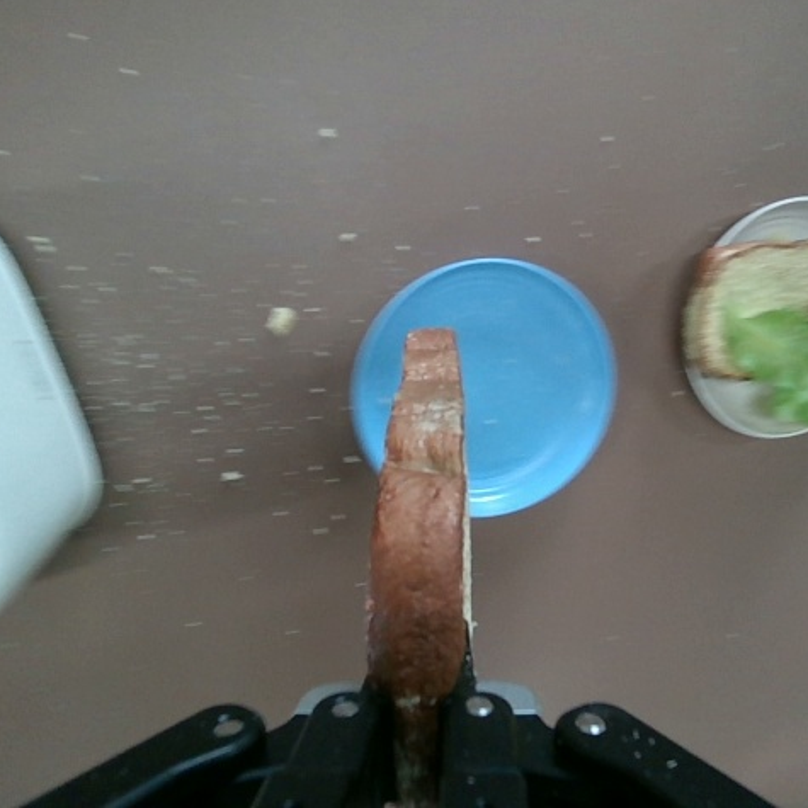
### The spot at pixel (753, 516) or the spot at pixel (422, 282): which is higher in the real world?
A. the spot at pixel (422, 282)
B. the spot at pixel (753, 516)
A

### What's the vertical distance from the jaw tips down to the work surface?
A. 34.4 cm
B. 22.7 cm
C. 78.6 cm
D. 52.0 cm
A

